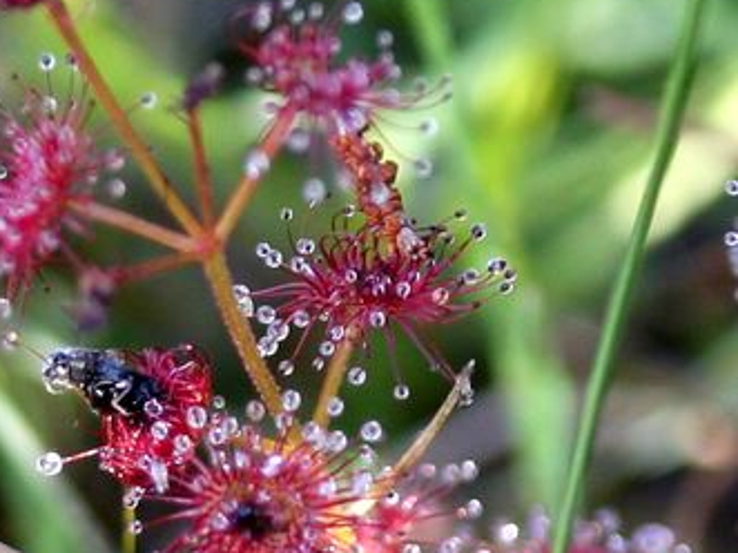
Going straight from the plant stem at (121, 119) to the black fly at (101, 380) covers 0.4 in.
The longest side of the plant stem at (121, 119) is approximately 0.4 in.
